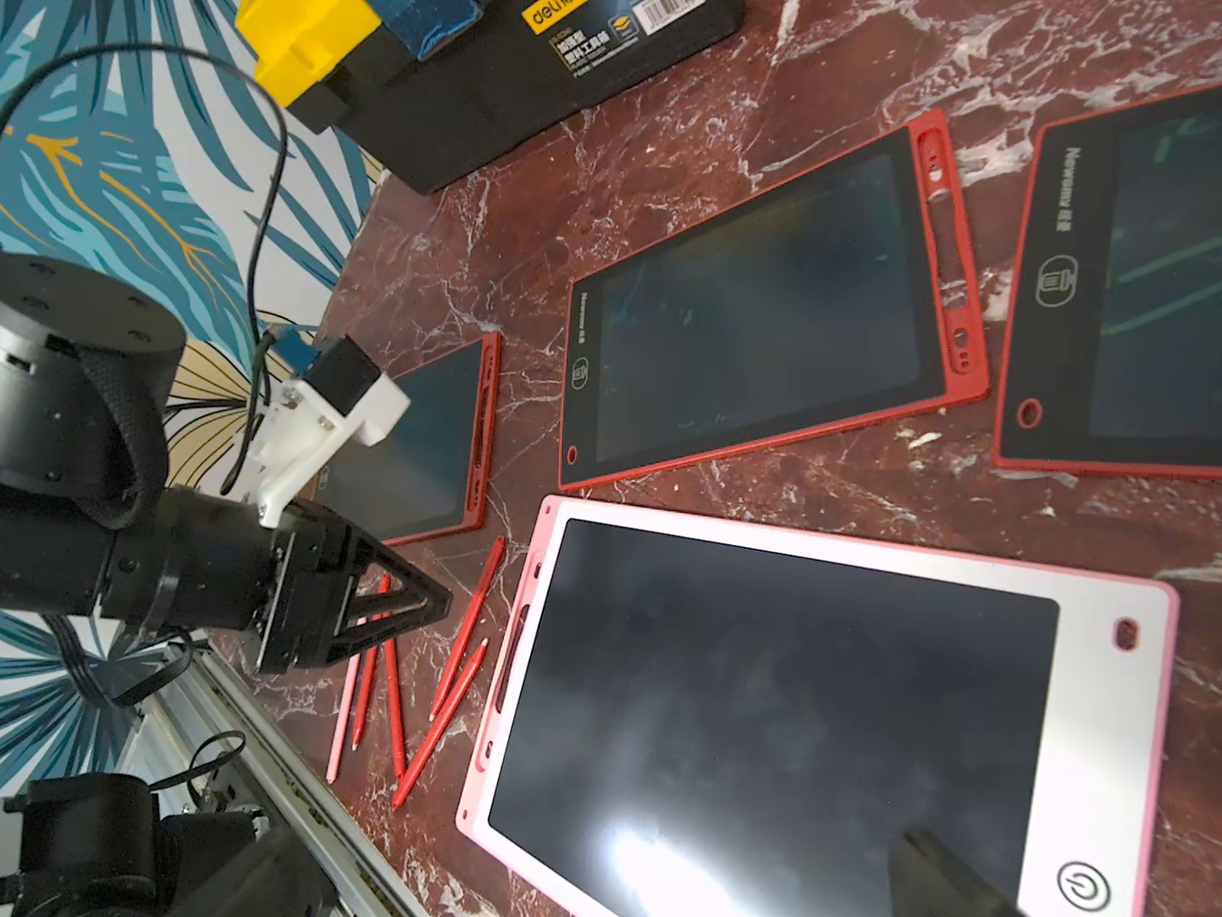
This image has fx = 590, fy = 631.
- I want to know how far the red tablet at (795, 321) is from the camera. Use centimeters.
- 30 centimeters
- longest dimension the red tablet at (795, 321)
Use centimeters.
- 22 centimeters
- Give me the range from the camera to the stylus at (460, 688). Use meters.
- 0.37 meters
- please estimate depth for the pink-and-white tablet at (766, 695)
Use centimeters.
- 26 centimeters
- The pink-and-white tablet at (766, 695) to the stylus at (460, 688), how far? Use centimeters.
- 19 centimeters
